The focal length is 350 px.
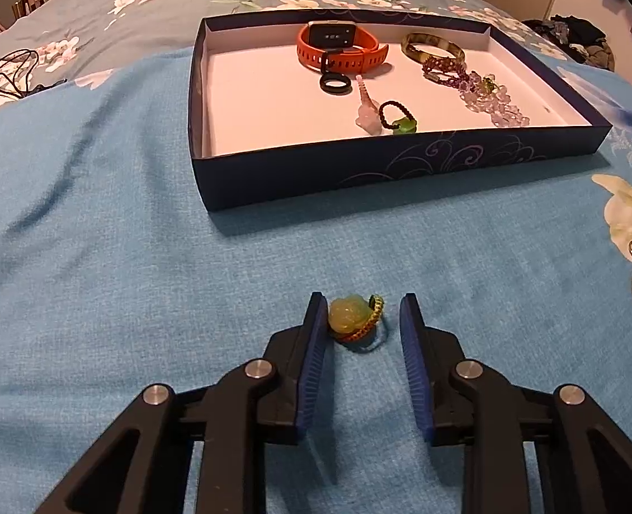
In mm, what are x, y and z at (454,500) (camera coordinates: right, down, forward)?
(44, 88, 92)

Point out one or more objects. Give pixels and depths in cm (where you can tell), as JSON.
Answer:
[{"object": "blue blanket", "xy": [135, 248], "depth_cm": 14.2}, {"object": "bangle", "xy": [432, 46]}, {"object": "braided cord", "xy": [355, 321]}, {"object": "dark blue box tray", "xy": [403, 170], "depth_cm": 16.8}, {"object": "orange watch", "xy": [339, 47]}]

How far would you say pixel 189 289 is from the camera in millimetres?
135

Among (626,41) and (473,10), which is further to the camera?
(626,41)

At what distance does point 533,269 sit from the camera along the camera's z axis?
14.7cm

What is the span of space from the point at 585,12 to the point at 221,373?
2102 mm

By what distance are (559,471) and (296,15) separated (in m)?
0.324

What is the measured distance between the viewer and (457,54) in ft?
0.875

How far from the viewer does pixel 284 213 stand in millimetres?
159

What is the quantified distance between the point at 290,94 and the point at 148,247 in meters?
0.136

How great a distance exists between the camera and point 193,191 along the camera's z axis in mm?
163

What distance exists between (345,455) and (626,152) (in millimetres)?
351

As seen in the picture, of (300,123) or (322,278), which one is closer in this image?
(322,278)

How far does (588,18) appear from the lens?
1022mm

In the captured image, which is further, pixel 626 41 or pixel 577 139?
pixel 626 41

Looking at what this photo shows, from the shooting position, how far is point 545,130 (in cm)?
16.7

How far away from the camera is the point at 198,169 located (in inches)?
5.28

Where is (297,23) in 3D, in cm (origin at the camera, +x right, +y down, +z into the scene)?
(-2.2, -19.7, 24.5)
